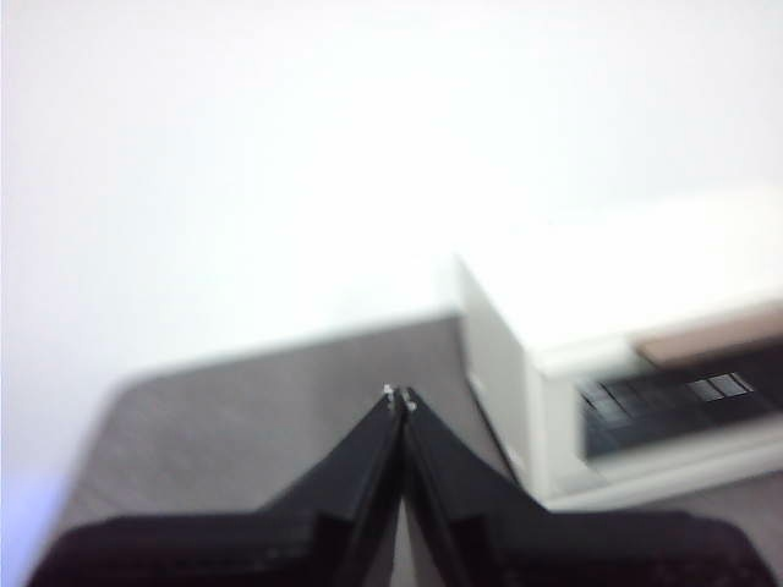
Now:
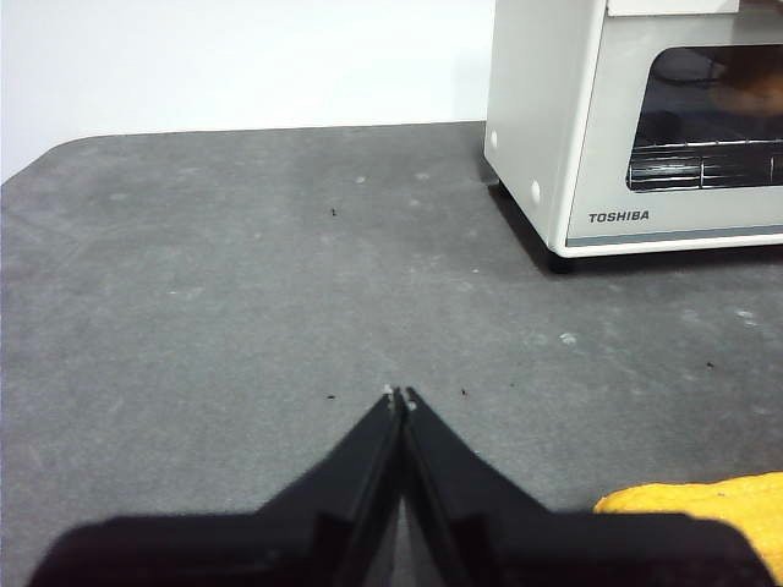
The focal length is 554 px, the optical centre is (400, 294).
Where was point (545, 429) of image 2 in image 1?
out of view
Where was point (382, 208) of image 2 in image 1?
hidden
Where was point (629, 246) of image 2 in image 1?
[593, 499]
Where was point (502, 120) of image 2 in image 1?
[481, 373]
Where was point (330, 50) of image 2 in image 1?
[334, 281]
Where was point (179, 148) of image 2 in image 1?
[218, 383]
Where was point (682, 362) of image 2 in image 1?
out of view
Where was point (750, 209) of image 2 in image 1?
[680, 459]
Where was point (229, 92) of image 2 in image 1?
[254, 324]
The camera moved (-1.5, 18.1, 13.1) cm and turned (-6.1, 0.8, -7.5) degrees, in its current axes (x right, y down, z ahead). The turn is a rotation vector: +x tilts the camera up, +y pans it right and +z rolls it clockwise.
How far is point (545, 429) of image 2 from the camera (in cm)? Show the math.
In image 1: out of view, so can't triangulate
Estimated depth ~ 28.4 cm
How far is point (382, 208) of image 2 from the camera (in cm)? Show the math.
In image 1: hidden, so can't triangulate
Estimated depth ~ 51.7 cm
